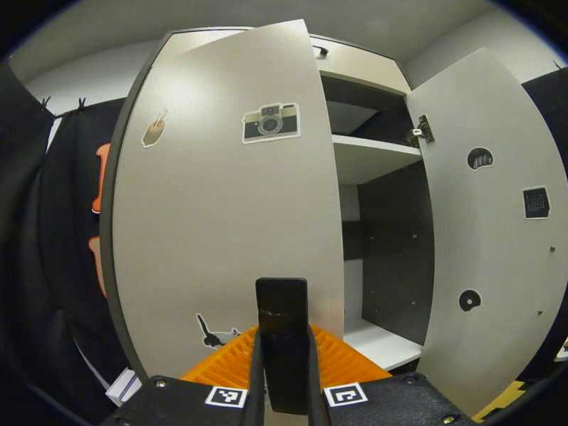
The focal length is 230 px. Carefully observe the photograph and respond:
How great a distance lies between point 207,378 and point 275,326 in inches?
2.56

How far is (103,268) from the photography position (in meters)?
0.20

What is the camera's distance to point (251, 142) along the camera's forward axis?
20.4cm

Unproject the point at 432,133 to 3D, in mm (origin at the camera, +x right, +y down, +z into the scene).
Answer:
(274, -167, 331)

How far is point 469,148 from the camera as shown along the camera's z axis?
264 millimetres

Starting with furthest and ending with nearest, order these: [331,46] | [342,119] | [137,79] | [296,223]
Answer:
[342,119], [331,46], [137,79], [296,223]

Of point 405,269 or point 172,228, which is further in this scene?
point 405,269

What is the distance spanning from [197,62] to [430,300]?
618 mm

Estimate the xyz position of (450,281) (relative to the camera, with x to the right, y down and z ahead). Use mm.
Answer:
(296, 135, 308)

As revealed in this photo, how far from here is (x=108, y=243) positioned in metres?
0.21

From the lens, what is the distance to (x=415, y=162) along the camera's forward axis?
403mm

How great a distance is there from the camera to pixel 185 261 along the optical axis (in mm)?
198

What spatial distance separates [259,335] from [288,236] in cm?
9.1

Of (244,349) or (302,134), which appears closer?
(244,349)

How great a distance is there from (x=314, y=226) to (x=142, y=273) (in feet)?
0.62

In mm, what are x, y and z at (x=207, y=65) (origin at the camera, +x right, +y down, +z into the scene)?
(-103, -227, 236)

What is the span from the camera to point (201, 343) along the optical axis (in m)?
0.18

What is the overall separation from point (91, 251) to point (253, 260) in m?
0.78

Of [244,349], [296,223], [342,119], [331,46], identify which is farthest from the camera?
[342,119]

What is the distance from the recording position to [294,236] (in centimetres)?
18.4

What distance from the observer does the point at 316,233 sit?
0.18 metres

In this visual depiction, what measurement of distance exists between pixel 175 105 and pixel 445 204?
449mm

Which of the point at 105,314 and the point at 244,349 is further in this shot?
the point at 105,314
